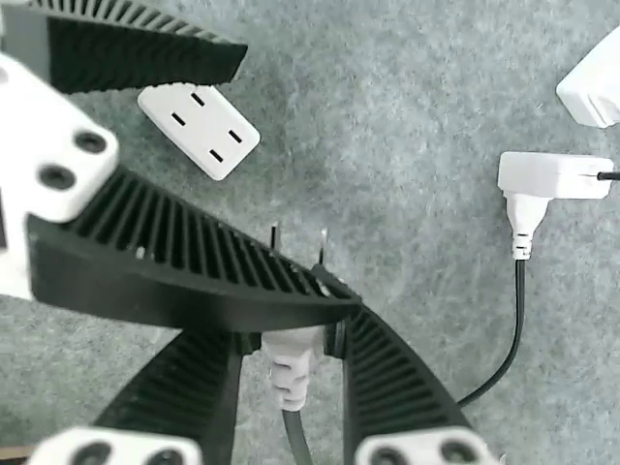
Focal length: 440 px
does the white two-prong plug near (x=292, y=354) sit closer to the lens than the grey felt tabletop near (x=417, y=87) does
Yes.
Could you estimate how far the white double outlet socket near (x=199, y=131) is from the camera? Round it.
The white double outlet socket near (x=199, y=131) sits about 19 cm away.
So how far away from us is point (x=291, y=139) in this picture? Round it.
Approximately 22 cm.
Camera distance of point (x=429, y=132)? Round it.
I'd say 23 cm.
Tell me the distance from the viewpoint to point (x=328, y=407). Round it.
Point (x=328, y=407) sits about 25 cm away.
